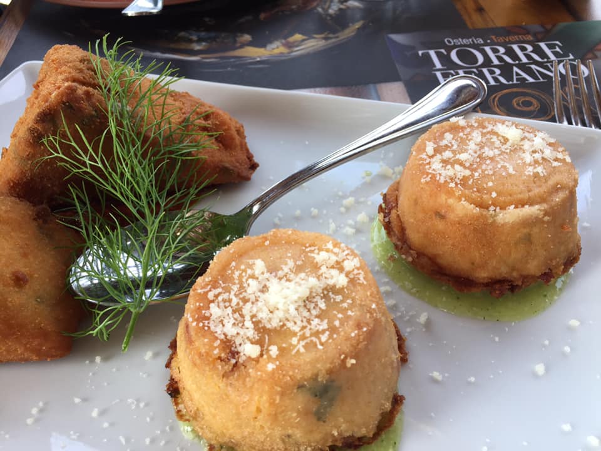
estimated width of the fried potato cake at <484, 206> (metres): 0.060
the spoon handle at <385, 133> distance to camera (metres): 0.284
the silver spoon at <241, 222> depth (metres): 0.268
est. distance the fresh dill sprig at <132, 186> to the spoon handle at <385, 133> (metres): 0.091
